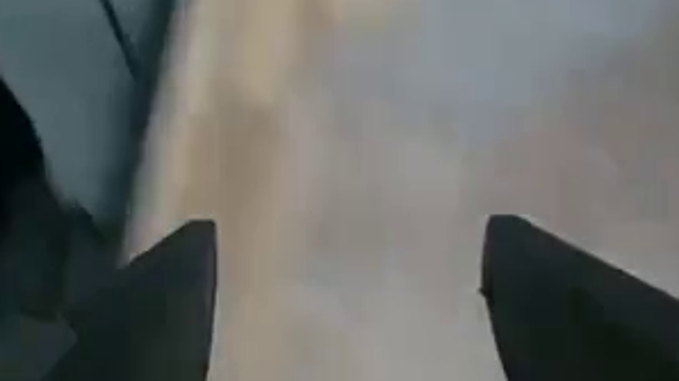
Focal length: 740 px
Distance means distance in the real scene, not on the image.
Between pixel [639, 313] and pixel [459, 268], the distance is 0.15 m.
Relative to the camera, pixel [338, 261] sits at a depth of 0.24 m.
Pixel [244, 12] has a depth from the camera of 0.29 m.
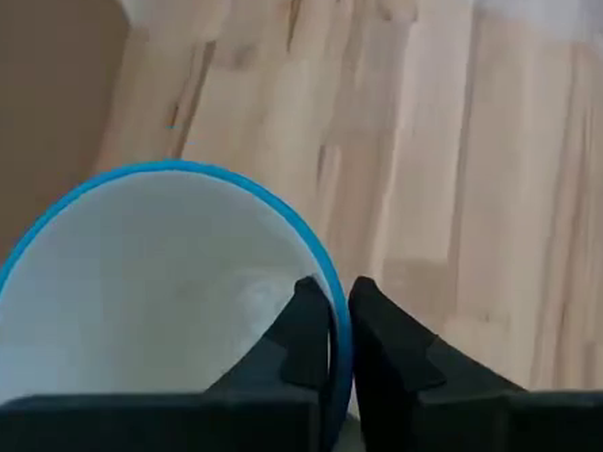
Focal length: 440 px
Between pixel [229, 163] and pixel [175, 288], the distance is 0.24 m.
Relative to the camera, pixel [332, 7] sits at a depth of 0.40 m.
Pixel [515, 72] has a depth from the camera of 0.35 m.
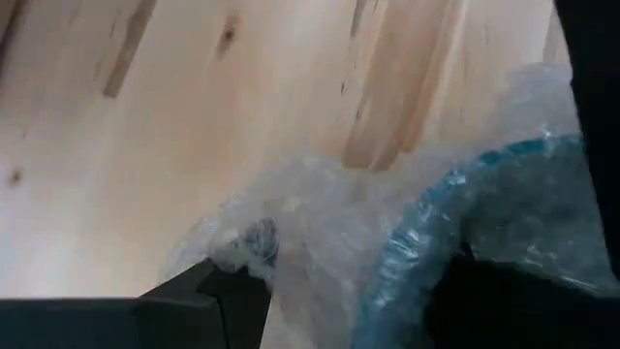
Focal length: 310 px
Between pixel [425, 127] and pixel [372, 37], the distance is 0.05 m.
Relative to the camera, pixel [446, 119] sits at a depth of 0.15 m.
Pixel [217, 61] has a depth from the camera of 0.16 m.
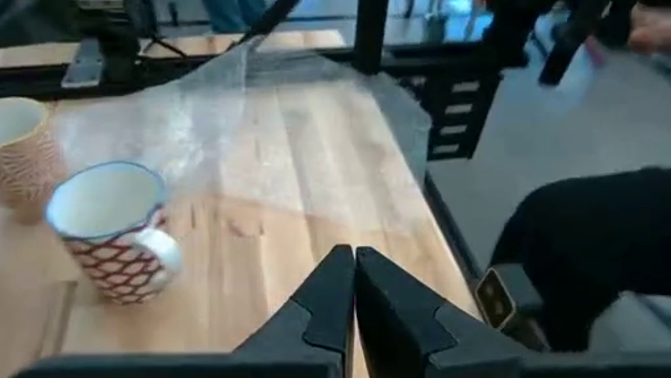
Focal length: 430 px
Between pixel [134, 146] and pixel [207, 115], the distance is 0.11 m.
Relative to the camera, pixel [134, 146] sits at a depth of 0.53 m.
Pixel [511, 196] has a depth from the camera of 1.54 m.
